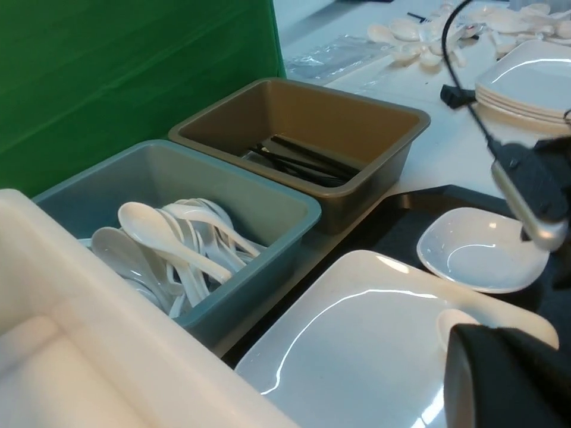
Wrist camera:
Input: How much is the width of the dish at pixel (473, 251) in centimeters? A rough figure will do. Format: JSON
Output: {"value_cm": 13}
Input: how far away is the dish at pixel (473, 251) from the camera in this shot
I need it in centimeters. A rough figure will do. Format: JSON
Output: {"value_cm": 61}
